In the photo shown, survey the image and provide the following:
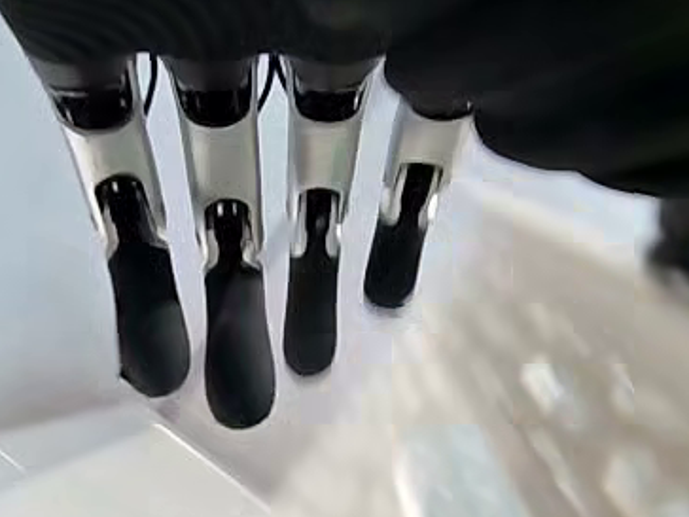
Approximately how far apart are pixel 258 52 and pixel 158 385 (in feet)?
0.253

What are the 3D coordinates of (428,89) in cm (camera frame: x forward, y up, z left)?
(7.3, 2.0, -1.0)

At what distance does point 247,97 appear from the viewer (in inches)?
4.66

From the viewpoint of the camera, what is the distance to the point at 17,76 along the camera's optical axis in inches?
23.20

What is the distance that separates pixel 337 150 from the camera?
0.430 ft

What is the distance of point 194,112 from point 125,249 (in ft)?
0.102

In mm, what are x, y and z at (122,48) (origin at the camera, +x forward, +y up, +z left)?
(81, 29, 30)

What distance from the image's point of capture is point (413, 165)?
0.452 ft

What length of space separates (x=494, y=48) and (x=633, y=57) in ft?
0.047

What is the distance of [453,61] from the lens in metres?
0.067

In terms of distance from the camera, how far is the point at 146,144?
12.0 centimetres

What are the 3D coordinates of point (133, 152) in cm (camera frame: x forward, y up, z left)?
(11.6, 2.1, 4.2)

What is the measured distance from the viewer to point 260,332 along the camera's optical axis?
0.439ft

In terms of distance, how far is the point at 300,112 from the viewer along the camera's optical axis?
0.407 feet

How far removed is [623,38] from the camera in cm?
6.2
